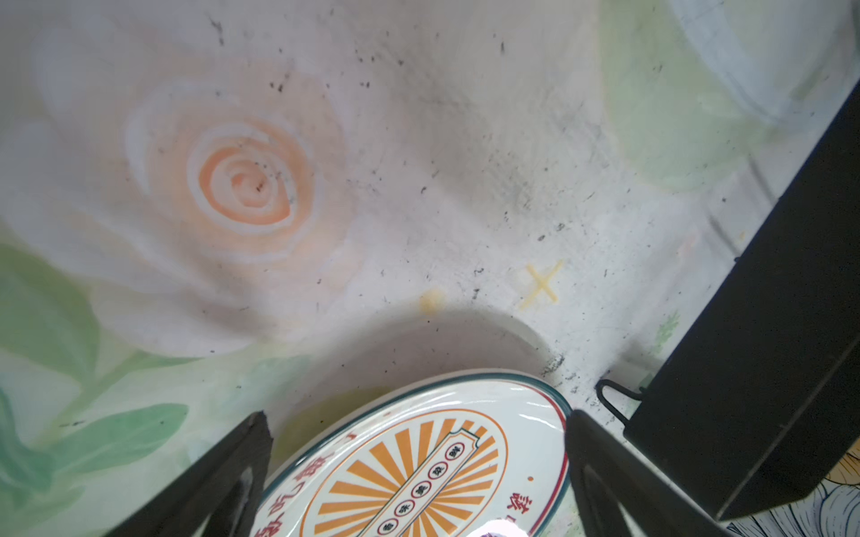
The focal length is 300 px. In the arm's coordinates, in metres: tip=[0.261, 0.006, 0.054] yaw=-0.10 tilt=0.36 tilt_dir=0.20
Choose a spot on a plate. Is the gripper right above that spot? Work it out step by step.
Plate: pixel (419, 469)
Where the gripper would land: (381, 343)
Gap right in the picture: about 0.014 m
Gap up in the picture: about -0.070 m
Picture right, in the arm's axes = (cos(yaw), sin(yaw)) = (cos(-0.10), sin(-0.10)) = (0.995, -0.100)
Picture up, in the arm's axes = (-sin(yaw), cos(yaw)) = (0.100, 0.995)
Move = gap right * picture right + gap up * picture up = 0.014 * (0.995, -0.100) + (-0.070) * (0.100, 0.995) = (0.007, -0.071) m
New position = tip + move = (0.261, 0.006) + (0.007, -0.071) = (0.268, -0.065) m
Length of the move = sqrt(0.007^2 + (-0.071)^2) = 0.071 m
Lined up (within 0.02 m)? 0.071 >= 0.02, so no
